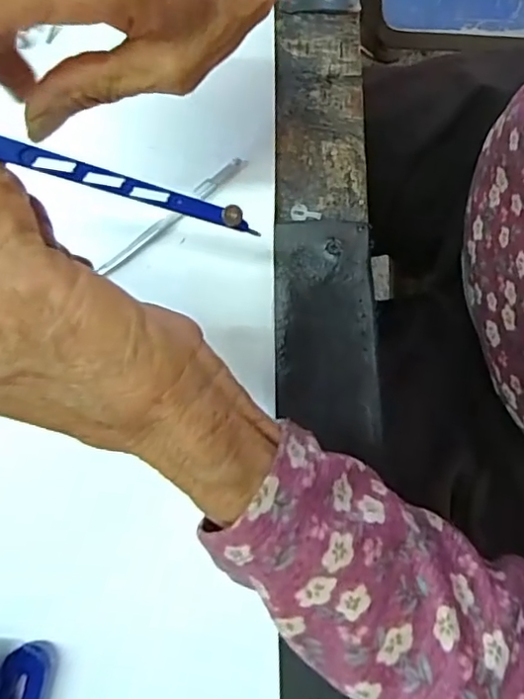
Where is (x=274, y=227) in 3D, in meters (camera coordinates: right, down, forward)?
(0.008, -0.070, 0.296)

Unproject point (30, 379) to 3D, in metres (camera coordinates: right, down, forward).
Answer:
(-0.058, 0.003, 0.157)

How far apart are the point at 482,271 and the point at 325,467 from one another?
0.183m

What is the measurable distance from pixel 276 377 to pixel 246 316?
3.4cm

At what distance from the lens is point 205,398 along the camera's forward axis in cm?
17.4

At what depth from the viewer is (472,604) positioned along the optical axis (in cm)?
20.5

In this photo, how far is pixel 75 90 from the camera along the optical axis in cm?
17.4

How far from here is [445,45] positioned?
896mm

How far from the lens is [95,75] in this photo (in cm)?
17.2

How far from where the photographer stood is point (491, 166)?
11.94 inches

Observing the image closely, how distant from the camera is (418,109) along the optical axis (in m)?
0.357

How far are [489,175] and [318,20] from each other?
146 millimetres

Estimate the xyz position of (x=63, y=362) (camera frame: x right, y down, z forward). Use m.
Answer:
(-0.050, -0.001, 0.155)

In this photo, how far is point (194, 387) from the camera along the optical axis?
172 millimetres

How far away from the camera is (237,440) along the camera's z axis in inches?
7.07
